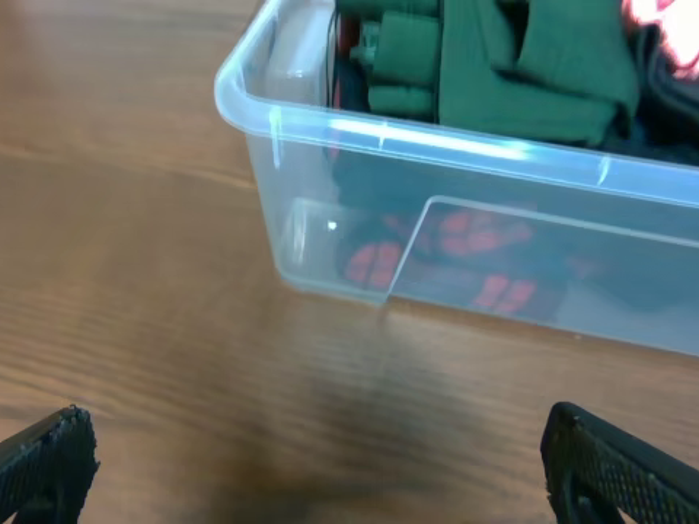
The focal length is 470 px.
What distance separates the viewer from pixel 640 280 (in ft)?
0.78

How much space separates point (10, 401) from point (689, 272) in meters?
0.34

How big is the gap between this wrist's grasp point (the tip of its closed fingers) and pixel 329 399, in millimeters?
162

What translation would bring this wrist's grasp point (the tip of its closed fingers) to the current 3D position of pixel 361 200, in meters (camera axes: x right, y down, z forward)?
(0.014, -0.062, 0.123)

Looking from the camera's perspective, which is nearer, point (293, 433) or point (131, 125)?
point (293, 433)

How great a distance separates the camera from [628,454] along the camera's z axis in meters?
0.07

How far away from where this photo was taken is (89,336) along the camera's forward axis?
260 mm

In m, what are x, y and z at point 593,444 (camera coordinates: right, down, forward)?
(0.038, 0.029, 0.078)

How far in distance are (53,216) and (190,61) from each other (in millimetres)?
221

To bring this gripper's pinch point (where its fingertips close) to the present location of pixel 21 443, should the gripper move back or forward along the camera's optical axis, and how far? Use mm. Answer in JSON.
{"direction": "back", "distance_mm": 21}

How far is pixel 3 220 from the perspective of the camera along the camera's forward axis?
0.31 meters

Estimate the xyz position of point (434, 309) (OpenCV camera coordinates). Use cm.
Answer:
(5.1, 2.9, 29.5)

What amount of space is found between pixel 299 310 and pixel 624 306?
0.18 metres

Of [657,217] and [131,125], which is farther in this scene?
[131,125]

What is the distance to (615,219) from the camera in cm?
20.2

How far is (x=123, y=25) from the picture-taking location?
0.49 m

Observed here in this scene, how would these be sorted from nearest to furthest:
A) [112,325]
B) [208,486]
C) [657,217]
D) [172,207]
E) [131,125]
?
1. [657,217]
2. [208,486]
3. [112,325]
4. [172,207]
5. [131,125]

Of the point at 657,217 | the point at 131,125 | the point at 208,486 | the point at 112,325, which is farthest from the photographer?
the point at 131,125

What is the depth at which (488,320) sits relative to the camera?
0.29 m

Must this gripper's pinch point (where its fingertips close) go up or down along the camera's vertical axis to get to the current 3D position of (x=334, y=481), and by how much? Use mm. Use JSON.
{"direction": "down", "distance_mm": 71}

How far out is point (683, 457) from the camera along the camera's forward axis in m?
0.25

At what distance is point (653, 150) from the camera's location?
0.24 metres

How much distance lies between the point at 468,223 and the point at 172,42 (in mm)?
405

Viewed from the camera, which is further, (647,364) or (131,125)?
(131,125)

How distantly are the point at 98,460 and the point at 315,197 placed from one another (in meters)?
0.16

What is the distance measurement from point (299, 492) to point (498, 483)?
97 mm

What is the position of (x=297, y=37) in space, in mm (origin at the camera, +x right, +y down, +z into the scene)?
(-30, -127, 264)
